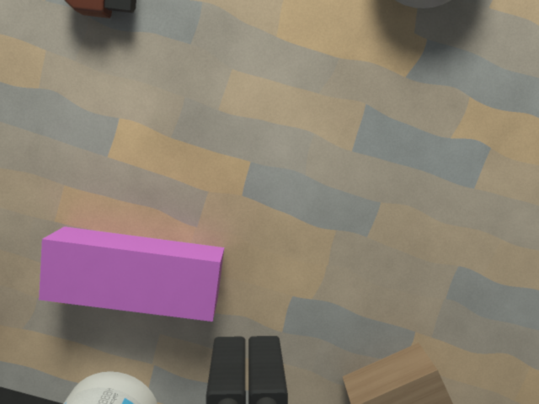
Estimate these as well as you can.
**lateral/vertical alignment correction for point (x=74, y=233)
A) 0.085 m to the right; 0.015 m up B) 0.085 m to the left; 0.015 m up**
B

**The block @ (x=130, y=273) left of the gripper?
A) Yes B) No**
A

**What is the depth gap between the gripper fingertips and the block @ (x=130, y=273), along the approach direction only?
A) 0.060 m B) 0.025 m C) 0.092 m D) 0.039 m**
C

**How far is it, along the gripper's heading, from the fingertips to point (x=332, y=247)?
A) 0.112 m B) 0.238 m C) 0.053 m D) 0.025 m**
A

